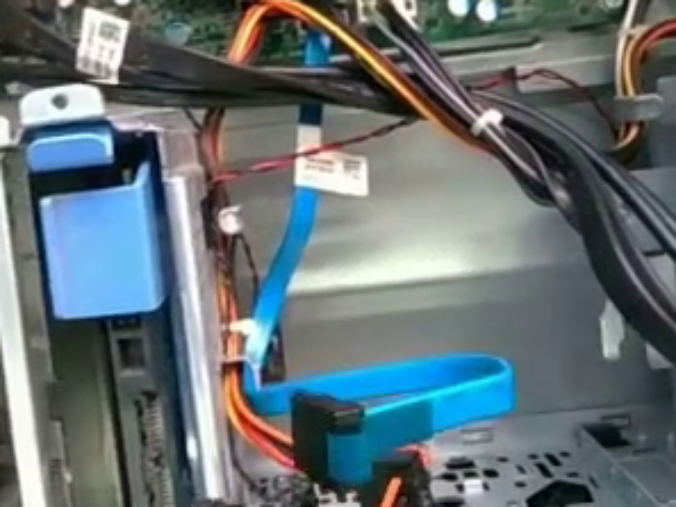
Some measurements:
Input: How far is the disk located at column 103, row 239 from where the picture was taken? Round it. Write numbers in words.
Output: seven inches
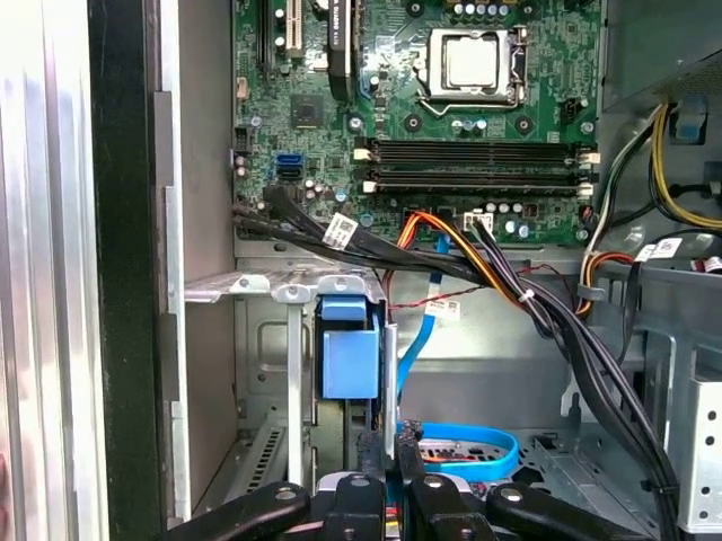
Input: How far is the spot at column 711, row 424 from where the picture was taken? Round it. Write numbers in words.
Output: seven inches
